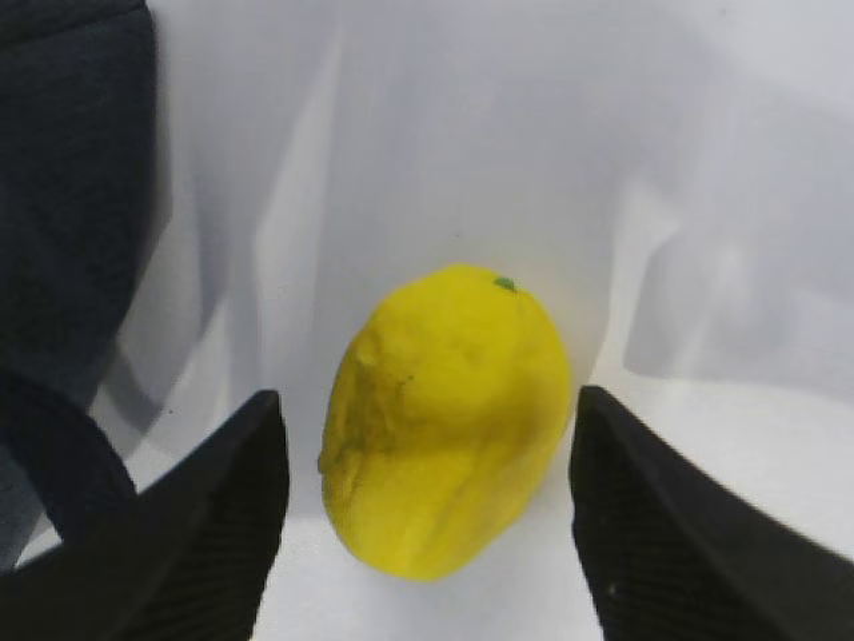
Measured from the camera, the lemon at [447, 414] is 124 millimetres away.
The breadth of the lemon at [447, 414] is about 50 millimetres.
